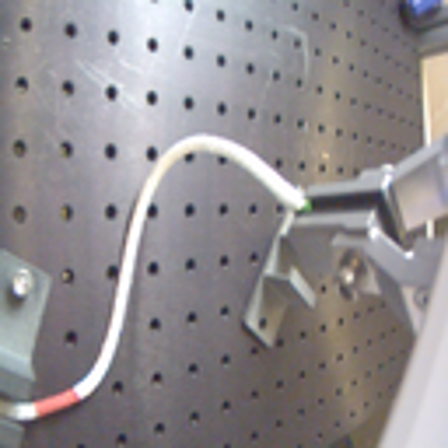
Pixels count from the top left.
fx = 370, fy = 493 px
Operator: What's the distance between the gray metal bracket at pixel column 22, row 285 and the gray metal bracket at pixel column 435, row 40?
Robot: 49.5 centimetres
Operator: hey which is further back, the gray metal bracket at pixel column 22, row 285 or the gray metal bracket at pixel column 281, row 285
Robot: the gray metal bracket at pixel column 281, row 285
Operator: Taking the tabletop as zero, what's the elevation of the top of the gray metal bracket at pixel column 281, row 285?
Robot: 2.9 centimetres
